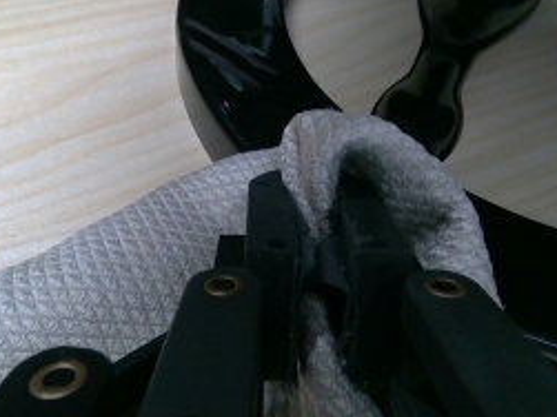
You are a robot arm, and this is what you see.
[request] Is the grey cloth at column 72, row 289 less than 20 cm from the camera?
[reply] Yes.
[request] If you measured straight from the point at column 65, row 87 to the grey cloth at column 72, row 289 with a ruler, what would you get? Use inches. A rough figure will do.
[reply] 4
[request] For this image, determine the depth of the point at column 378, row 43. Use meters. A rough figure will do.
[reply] 0.18
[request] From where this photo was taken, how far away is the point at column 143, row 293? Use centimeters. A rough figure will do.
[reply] 10
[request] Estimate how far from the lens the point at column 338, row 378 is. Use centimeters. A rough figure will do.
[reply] 8
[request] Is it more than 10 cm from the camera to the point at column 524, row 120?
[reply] Yes.
